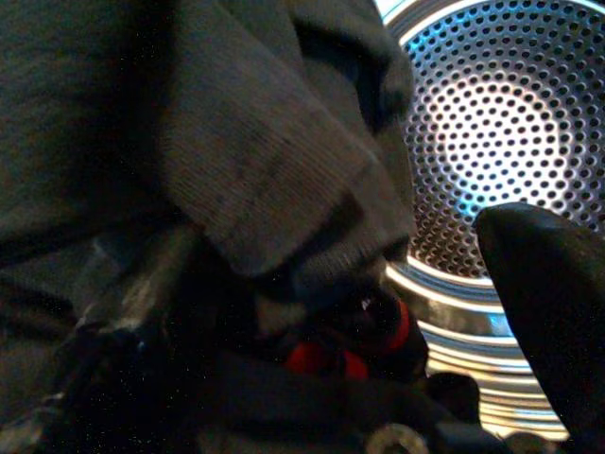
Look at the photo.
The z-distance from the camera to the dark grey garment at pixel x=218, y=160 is 7.3 cm.
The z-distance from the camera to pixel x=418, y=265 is 47.1 cm.
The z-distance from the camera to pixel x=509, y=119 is 42.8 cm.
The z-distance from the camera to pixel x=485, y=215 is 9.5 cm.
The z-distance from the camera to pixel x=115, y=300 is 6.1 cm.
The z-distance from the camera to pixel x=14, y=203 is 6.1 cm.
